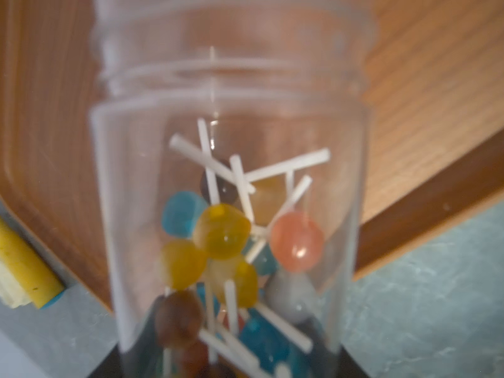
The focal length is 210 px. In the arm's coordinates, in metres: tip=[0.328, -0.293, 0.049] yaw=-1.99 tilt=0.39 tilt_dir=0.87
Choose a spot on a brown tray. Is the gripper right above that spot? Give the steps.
Brown tray: at (445, 60)
Spot straight below the gripper: (243, 260)
Error right in the image ≈ 0.063 m
Error up in the image ≈ 0.092 m
Image right, in the arm's axes = (cos(yaw), sin(yaw)) = (cos(-1.99), sin(-1.99)) = (-0.407, -0.913)
Image up, in the arm's axes = (-sin(yaw), cos(yaw)) = (0.913, -0.407)
Move = error right · image right + error up · image up = 0.063 · (-0.407, -0.913) + 0.092 · (0.913, -0.407) = (0.058, -0.095) m
New position = tip + move = (0.328, -0.293) + (0.058, -0.095) = (0.386, -0.388) m
Length of the move = √(0.058² + (-0.095)²) = 0.111 m
Lined up (within 0.02 m)? 0.111 ≥ 0.02, so no
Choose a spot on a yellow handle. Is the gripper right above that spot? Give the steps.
Yellow handle: at (38, 281)
Spot straight below the gripper: (243, 260)
Error right in the image ≈ -0.226 m
Error up in the image ≈ -0.090 m
Image right, in the arm's axes = (cos(yaw), sin(yaw)) = (cos(-1.99), sin(-1.99)) = (-0.407, -0.913)
Image up, in the arm's axes = (-sin(yaw), cos(yaw)) = (0.913, -0.407)
Move = error right · image right + error up · image up = -0.226 · (-0.407, -0.913) + (-0.090) · (0.913, -0.407) = (0.010, 0.243) m
New position = tip + move = (0.328, -0.293) + (0.010, 0.243) = (0.338, -0.050) m
Length of the move = √(0.010² + 0.243²) = 0.243 m
Lined up (within 0.02 m)? 0.243 ≥ 0.02, so no
